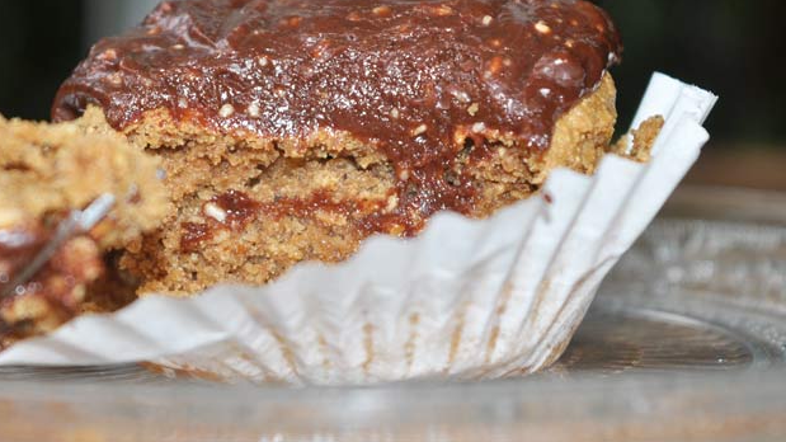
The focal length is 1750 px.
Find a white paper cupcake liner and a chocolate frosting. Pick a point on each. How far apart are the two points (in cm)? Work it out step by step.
White paper cupcake liner: at (414, 287), depth ≈ 18.3 cm
Chocolate frosting: at (357, 66), depth ≈ 20.0 cm
Gap across the image ≈ 2.4 cm
Depth gap = 20.0 - 18.3 = 1.7 cm
Straight-line distance = √(gap across the image² + depth gap²) = √(2.4² + 1.7²) = 2.9 cm
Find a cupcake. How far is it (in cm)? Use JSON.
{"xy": [370, 178], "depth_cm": 20.2}
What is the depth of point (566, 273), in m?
0.19
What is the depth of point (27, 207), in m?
0.17
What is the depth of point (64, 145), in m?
0.18
